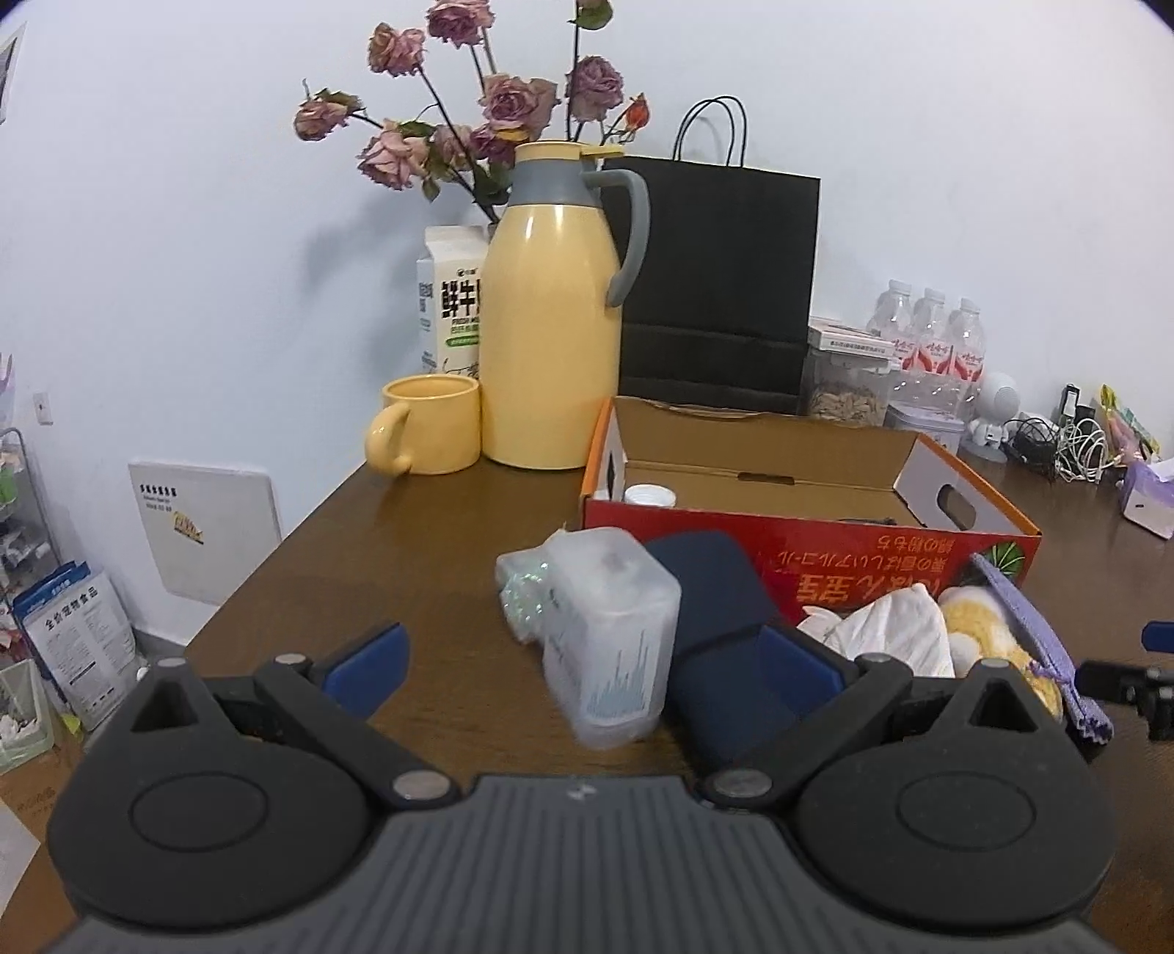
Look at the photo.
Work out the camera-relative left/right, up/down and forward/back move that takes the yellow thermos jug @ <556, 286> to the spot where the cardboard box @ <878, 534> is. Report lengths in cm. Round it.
right by 20 cm; down by 21 cm; back by 16 cm
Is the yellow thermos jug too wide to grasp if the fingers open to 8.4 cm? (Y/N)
Y
